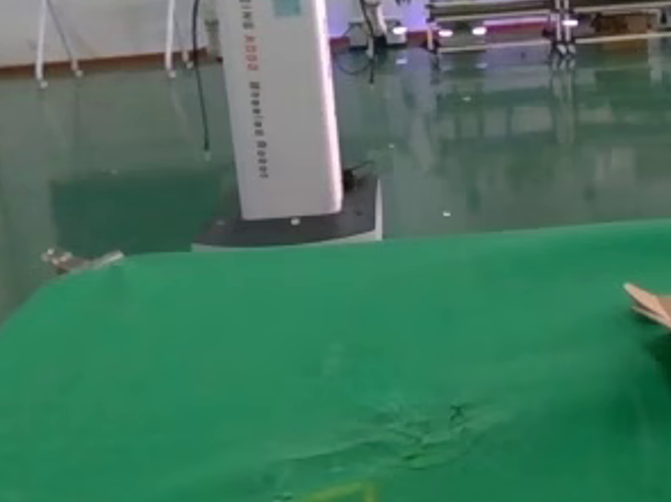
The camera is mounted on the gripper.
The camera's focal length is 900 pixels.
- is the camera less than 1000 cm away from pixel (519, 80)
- Yes
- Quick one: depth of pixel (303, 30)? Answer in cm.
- 264.5 cm
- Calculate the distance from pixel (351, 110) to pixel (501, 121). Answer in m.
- 0.877 m
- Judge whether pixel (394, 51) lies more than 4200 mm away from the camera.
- Yes
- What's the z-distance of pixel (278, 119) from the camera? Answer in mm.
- 2693 mm
